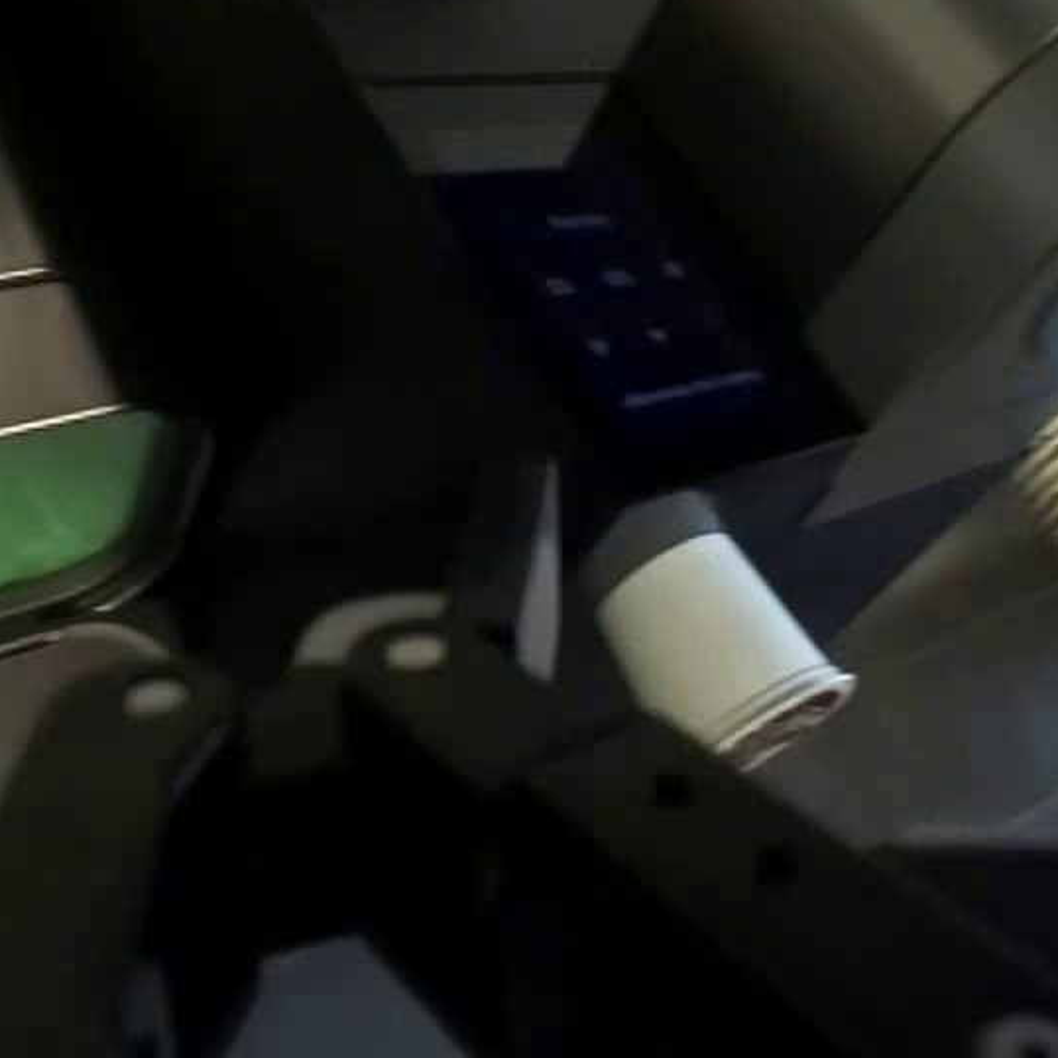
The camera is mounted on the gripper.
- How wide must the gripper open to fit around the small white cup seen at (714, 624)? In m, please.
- ~0.040m
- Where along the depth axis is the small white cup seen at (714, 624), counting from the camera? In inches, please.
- ~12.7in
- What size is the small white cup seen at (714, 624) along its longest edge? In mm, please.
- ~62mm
